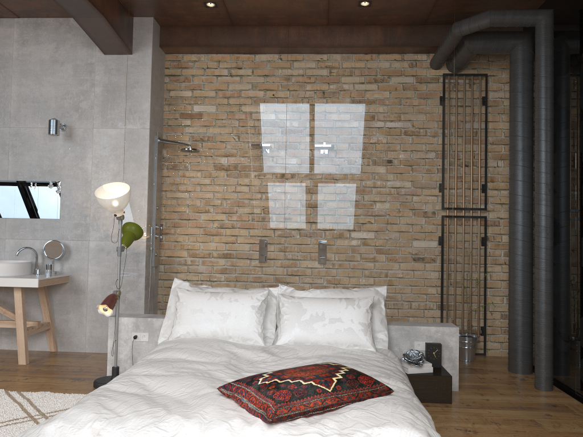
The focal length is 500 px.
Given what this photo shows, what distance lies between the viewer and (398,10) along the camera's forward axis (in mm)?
4303

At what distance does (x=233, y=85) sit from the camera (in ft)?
14.3

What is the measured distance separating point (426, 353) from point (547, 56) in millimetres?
2582

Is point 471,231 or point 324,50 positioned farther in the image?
point 471,231

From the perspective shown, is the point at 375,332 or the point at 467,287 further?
the point at 467,287

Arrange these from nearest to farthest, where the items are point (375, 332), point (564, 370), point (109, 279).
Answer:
point (375, 332)
point (564, 370)
point (109, 279)

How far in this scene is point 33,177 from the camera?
16.7 ft

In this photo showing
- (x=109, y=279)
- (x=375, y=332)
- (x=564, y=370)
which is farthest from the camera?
(x=109, y=279)

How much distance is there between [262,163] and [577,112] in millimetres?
2545

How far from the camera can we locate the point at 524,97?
4.57 metres

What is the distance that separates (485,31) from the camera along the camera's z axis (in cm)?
465

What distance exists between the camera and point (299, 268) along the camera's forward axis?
4268 mm

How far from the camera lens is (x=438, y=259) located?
4.21 meters

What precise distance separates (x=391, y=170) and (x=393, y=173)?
0.09 feet

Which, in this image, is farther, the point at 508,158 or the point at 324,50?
the point at 508,158

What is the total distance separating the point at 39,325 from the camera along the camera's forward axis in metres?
4.77

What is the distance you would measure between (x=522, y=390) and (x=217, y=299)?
252 cm

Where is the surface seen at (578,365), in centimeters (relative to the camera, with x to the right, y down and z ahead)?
(220, 113, 388)

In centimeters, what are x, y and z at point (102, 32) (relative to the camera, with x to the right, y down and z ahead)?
(-175, -172, 466)

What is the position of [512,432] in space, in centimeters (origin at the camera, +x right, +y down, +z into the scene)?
(137, 132, 313)

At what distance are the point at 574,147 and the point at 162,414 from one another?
3615mm

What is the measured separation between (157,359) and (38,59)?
3.63m

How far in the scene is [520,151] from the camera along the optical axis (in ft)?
15.0
